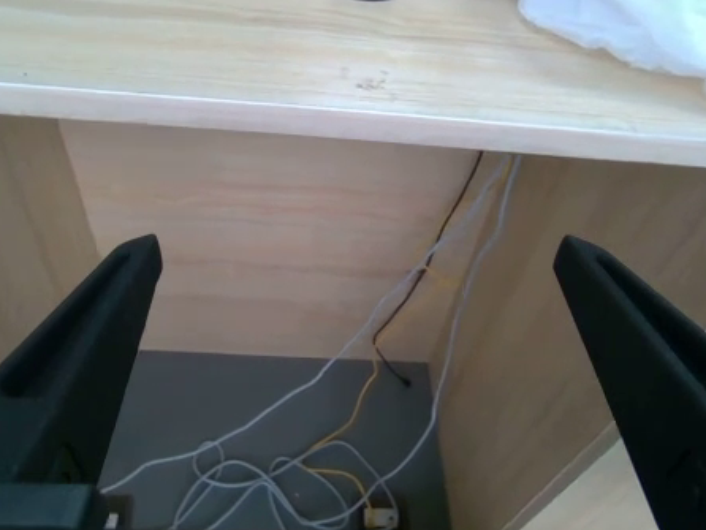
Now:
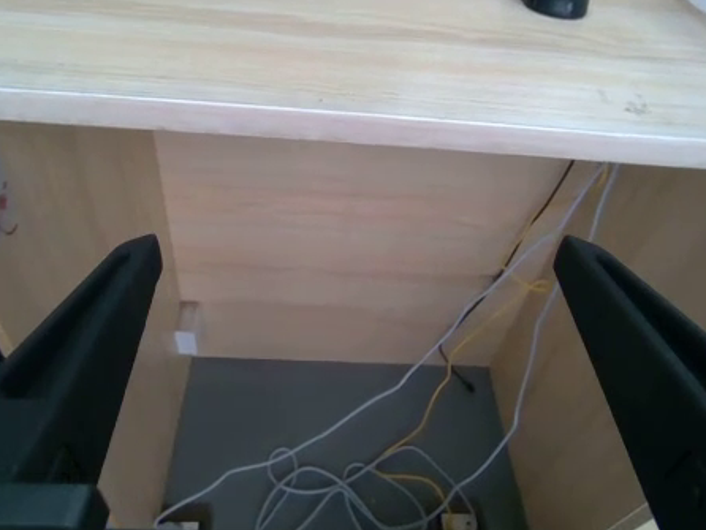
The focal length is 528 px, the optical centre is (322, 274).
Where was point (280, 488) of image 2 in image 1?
[204, 480]
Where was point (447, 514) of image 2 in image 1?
[368, 509]
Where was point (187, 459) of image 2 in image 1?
[113, 451]
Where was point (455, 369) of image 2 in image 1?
[389, 365]
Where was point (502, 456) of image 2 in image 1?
[426, 451]
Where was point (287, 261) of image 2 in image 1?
[208, 254]
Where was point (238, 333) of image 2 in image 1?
[169, 325]
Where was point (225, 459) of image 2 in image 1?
[151, 451]
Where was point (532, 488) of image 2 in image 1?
[454, 483]
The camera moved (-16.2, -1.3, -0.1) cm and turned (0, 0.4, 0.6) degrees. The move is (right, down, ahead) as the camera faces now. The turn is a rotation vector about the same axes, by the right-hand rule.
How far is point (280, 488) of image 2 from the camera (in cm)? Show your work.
In image 1: (204, 480)
Lens distortion: small
With the camera's turn undone = (204, 480) rotated by (0, -0.4, -0.6) degrees = (202, 482)
Parallax in x = 202 - 280 = -78 px
Pixels from centre = 202 - 322 = -120 px
Depth = (focal length × move right - pixels from centre × move ahead) / parallax = (528 × (-16.2) - (-120) × (-0.1)) / (-78) = (-8553.6 - 12) / (-78) = -8565.6 / (-78) = 109.8 cm
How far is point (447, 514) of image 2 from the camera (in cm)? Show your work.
In image 1: (368, 509)
Lens distortion: small
With the camera's turn undone = (368, 509) rotated by (0, -0.4, -0.6) degrees = (367, 508)
Parallax in x = 367 - 447 = -80 px
Pixels from centre = 367 - 322 = 45 px
Depth = (focal length × move right - pixels from centre × move ahead) / parallax = (528 × (-16.2) - 45 × (-0.1)) / (-80) = (-8553.6 - (-4.5)) / (-80) = -8549.1 / (-80) = 106.9 cm
